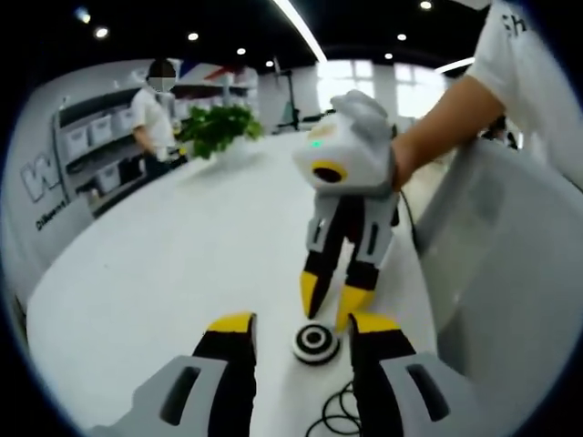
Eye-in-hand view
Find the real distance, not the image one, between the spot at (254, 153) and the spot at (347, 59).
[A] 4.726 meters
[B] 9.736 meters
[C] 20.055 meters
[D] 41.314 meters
A
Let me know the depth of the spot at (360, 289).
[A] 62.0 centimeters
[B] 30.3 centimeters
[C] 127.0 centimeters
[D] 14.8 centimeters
D
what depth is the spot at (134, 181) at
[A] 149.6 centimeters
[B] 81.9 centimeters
A
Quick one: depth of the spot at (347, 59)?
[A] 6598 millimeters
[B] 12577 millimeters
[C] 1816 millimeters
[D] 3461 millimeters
D
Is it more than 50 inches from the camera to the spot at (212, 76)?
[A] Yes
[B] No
A
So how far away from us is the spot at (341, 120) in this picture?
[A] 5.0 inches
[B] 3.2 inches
A
